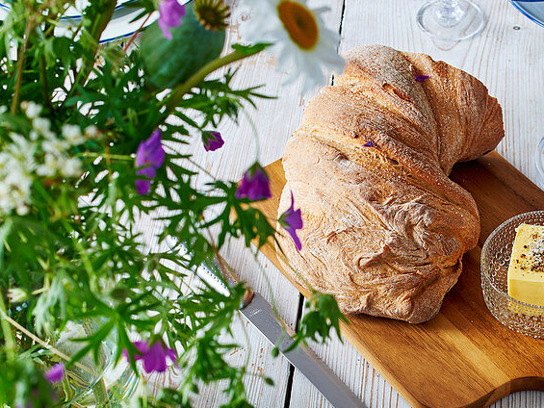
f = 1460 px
The bread knife located at x=310, y=366 and the crusty bread loaf located at x=387, y=181 sit about 6.1 inches from each other.
The span of the crusty bread loaf located at x=387, y=181 from edge to edge is 5.9 inches.
The distance from the camera to the bread knife located at x=310, y=366 is 44.1 inches.
From the look of it, the crusty bread loaf located at x=387, y=181 is 44.0 inches from the camera.
